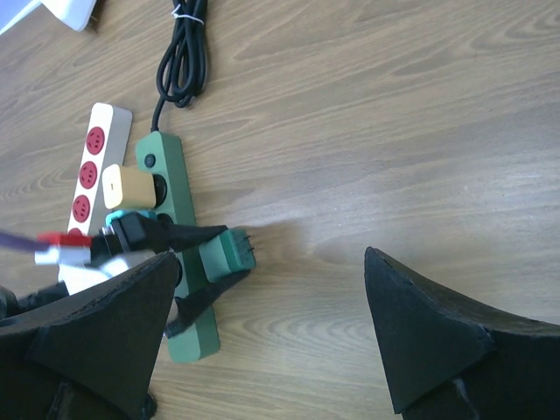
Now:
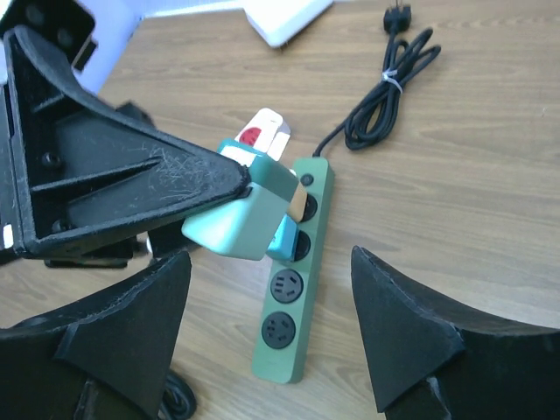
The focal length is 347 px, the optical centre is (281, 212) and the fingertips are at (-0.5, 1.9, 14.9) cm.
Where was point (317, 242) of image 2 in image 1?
[178, 218]
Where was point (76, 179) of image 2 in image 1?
out of view
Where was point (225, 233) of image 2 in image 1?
out of view
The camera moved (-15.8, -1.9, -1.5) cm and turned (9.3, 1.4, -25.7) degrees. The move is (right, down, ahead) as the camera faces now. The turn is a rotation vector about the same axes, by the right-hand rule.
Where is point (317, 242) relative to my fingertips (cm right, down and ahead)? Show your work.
Match in image 1: (178, 218)
Lens distortion: small
With the camera's turn undone = (178, 218) rotated by (-9.3, -1.4, 25.7) degrees = (164, 225)
Parallax in x = 164 - 317 = -153 px
Pixels from centre = 164 - 281 = -117 px
Depth = (focal length · move right - pixels from centre · move ahead) / parallax = (347 · (-15.8) - (-117) · (-1.5)) / (-153) = (-5482.6 - 175.5) / (-153) = -5658.1 / (-153) = 37.0 cm
Right of the camera = (x - centre x) · depth / focal length = (317 - 281) · 37.0 / 347 = 3.8 cm
Down from the camera = (y - centre y) · depth / focal length = (242 - 212) · 37.0 / 347 = 3.2 cm
From the fingertips = (right, down, depth) - fingertips = (3.8, 3.2, 37.0) - (-0.5, 1.9, 14.9) = (4.3, 1.3, 22.1) cm
Between the fingers? no
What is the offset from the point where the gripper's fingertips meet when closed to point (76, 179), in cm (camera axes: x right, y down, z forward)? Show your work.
Match in image 1: out of view, so can't triangulate
Estimated depth ≈ 13.3 cm
Right of the camera = (x - centre x) · depth / focal length = (76 - 281) · 13.3 / 347 = -7.9 cm
Down from the camera = (y - centre y) · depth / focal length = (179 - 212) · 13.3 / 347 = -1.3 cm
From the fingertips = (right, down, depth) - fingertips = (-7.9, -1.3, 13.3) - (-0.5, 1.9, 14.9) = (-7.4, -3.2, -1.6) cm
Between the fingers? no
